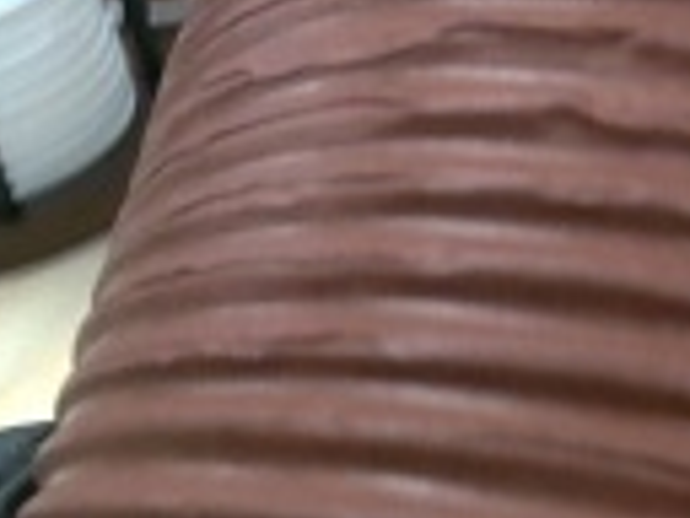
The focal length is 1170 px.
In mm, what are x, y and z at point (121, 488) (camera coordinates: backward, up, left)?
(-56, -11, 11)

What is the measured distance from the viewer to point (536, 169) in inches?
1.95

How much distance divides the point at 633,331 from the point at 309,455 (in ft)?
0.047

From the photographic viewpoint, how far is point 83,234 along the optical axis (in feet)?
0.959

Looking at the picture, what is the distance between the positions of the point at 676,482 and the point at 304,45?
0.030 metres

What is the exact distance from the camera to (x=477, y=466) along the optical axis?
0.046 metres

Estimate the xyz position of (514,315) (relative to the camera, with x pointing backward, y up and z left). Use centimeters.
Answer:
(-4.8, -0.2, -0.7)

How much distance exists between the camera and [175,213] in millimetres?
63

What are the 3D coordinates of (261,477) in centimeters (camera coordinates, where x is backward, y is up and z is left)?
(-5.0, -0.9, 0.4)

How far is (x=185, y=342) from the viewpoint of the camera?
0.186 feet

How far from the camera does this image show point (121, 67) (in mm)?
312

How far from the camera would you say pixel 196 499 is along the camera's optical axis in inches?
2.02

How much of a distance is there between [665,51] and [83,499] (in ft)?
0.115

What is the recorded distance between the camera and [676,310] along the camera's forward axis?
0.152 ft

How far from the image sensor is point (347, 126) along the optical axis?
5.6 centimetres
